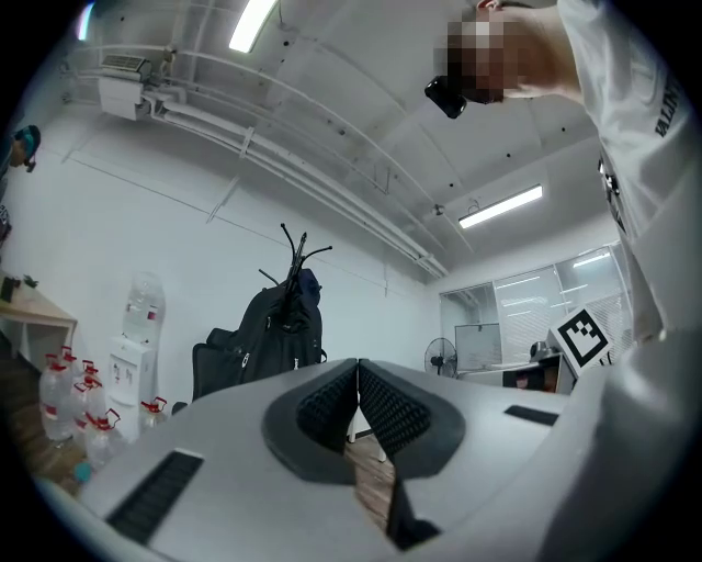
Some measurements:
Between pixel (245, 206) and pixel (211, 310), how far is it?
1: 4 feet 2: 8 feet
1
Would pixel (394, 355) be more than 5 feet from the camera in this shot?
1: Yes 2: No
1
How far does the camera sit from pixel (418, 150)?
1: 13 feet 2: 7 feet 3: 26 feet 4: 50 feet
2
How much is the distance from pixel (416, 299) to pixel (394, 355)?
1: 7 feet 2: 4 feet
2
How far is pixel (211, 310) from me, looking through this camera? No need to be exact.
4 feet
What is the depth value of pixel (416, 299)?
1: 10 feet 2: 17 feet
1
Quick one: depth of pixel (473, 350)?
1: 2 feet 2: 3 feet 3: 8 feet 4: 5 feet
3
